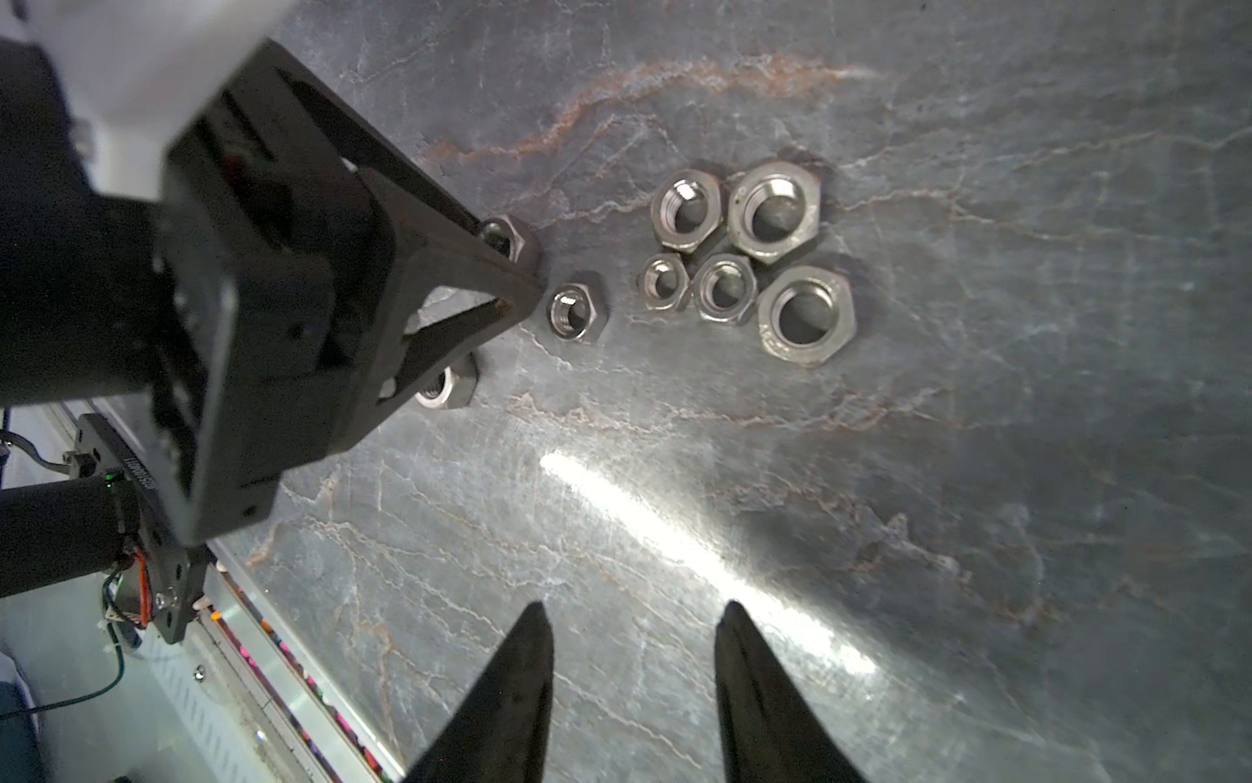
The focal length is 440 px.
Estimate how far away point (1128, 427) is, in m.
0.097
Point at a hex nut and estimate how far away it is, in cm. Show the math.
Pixel: (688, 183)
Opposite edges: (687, 169), (687, 252)
Apparent size = 252 - 169 = 83 px
True size ≈ 2.5 cm
Depth = focal length * true size / apparent size = 440 * 2.5 / 83 = 13.3 cm
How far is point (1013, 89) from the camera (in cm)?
10.4
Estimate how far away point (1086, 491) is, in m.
0.100
